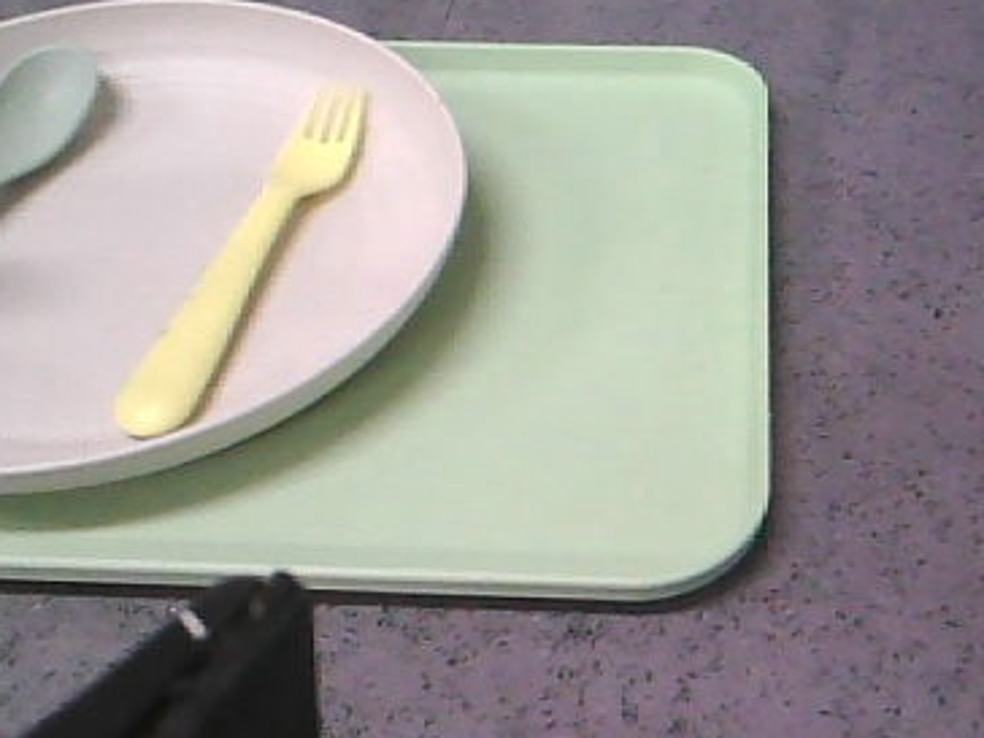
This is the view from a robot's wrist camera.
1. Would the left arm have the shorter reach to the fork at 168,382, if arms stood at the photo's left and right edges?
yes
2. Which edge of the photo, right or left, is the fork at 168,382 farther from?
right
